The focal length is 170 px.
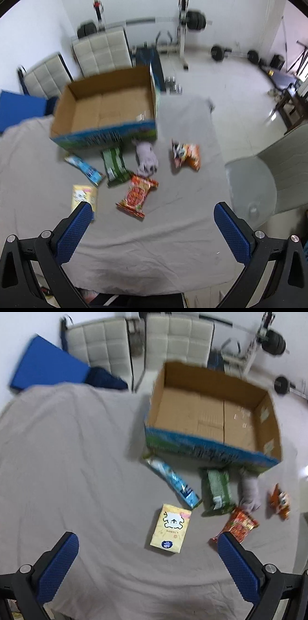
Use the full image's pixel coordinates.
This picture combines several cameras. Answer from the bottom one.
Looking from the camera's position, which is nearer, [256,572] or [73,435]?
[256,572]

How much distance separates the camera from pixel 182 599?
297 millimetres

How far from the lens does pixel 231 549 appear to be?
0.09 m

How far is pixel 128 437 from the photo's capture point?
0.42 m

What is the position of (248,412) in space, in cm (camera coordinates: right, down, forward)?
(31.1, -18.2, 47.3)

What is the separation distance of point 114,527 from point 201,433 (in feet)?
1.05

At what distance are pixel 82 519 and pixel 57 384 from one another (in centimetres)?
63.1

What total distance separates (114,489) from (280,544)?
0.48m

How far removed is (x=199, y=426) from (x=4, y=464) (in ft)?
2.00

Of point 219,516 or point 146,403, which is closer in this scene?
point 219,516

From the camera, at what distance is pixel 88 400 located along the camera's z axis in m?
0.46

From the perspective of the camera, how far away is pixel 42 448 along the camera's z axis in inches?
15.91

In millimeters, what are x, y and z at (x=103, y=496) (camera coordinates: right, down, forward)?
(-116, 68, 371)

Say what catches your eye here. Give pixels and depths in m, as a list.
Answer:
- orange packet (279,501): 0.363 m
- red-orange patterned packet (236,524): 0.349 m
- cardboard box (211,418): 0.452 m
- yellow pack (170,530): 0.337 m
- grey cloth (63,461): 0.395 m
- light-blue packet (174,483): 0.379 m

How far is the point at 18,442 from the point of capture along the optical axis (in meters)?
0.40

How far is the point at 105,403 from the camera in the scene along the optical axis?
0.46 m

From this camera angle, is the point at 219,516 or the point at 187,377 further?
the point at 187,377

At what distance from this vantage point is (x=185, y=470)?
398mm
